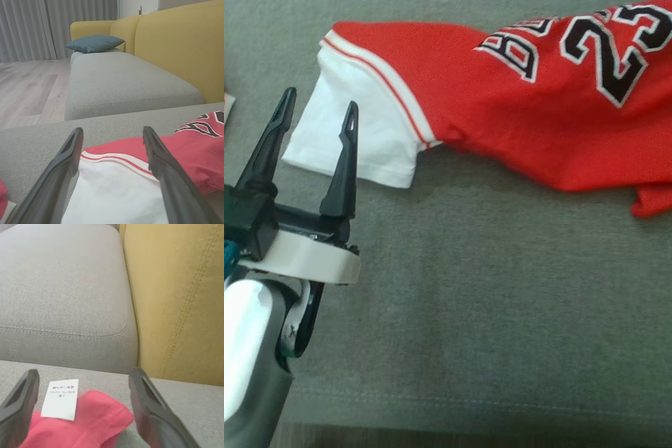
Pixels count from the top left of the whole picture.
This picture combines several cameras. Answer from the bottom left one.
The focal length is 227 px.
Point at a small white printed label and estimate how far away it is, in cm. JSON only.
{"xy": [61, 398], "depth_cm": 17.5}
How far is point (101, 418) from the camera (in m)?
0.179
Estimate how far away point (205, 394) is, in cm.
28.0
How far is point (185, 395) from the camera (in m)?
0.273
